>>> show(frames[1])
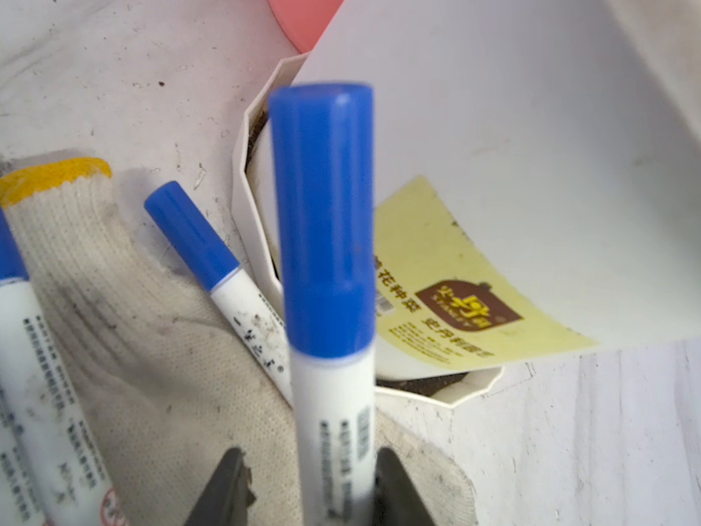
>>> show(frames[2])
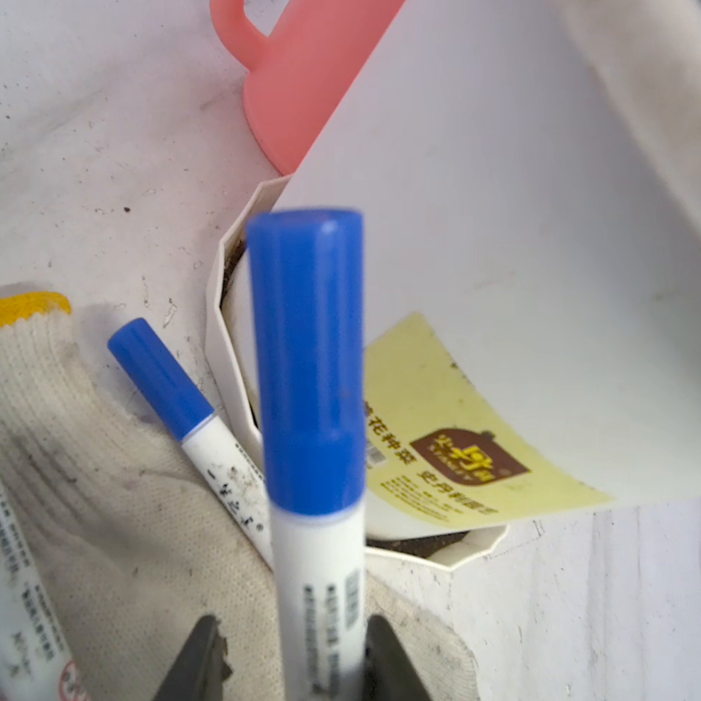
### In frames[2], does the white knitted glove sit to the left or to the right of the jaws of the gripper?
left

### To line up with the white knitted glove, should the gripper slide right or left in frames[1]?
left

